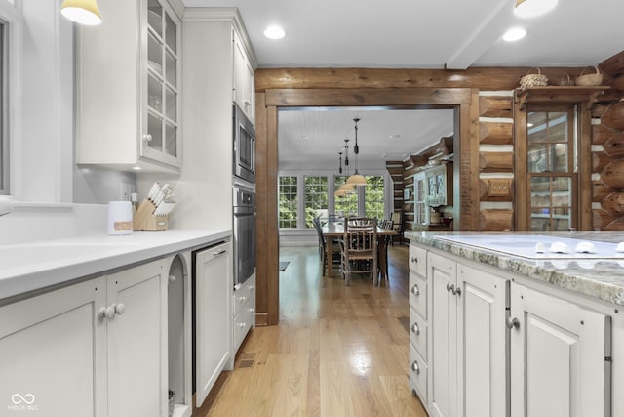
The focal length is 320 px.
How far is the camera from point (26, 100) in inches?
62.1

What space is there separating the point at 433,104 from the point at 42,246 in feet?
10.4

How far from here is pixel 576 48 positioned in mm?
2869

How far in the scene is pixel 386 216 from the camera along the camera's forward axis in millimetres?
9727

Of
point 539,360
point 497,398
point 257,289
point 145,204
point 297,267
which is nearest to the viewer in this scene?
point 539,360

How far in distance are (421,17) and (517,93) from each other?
1415 mm

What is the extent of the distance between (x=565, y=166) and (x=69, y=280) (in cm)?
404

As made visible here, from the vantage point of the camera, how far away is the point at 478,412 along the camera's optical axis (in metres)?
1.13

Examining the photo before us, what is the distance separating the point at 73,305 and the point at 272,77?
9.09ft

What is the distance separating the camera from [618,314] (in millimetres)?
600

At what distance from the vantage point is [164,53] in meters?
2.07

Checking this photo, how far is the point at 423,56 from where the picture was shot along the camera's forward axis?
9.78 ft

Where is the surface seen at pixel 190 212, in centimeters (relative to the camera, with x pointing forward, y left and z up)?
(230, 86, -3)

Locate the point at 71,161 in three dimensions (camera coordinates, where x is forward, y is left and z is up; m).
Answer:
(1.72, 1.27, 0.25)

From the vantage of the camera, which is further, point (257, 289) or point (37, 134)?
point (257, 289)

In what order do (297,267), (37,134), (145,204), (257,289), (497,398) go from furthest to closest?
(297,267)
(257,289)
(145,204)
(37,134)
(497,398)

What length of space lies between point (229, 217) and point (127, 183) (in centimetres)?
71

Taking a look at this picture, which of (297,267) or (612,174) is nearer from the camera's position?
(612,174)

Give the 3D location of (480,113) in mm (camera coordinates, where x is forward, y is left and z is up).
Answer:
(3176, -1651, 928)

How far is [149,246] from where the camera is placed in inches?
46.3

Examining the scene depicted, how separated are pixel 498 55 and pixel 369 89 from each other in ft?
3.93

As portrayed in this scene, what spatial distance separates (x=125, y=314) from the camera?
1.02 metres

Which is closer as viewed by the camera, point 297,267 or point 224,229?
point 224,229
